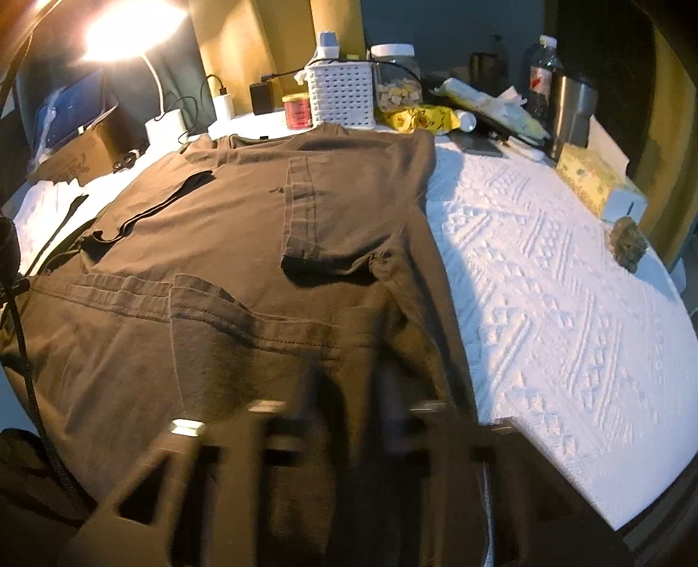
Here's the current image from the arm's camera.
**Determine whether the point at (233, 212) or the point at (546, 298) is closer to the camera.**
point at (546, 298)

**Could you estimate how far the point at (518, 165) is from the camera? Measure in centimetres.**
28.0

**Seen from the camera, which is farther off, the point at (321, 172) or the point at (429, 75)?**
point at (429, 75)

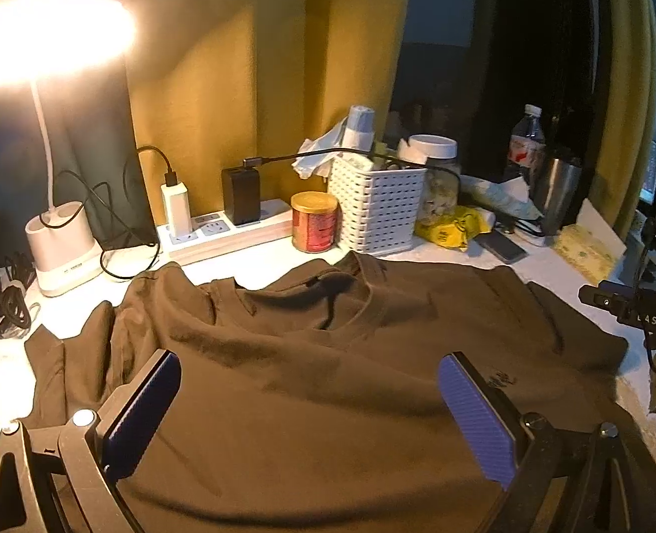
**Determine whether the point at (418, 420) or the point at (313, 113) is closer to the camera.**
point at (418, 420)

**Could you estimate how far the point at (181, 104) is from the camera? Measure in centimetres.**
28.5

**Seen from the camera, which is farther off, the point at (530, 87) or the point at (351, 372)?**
point at (530, 87)

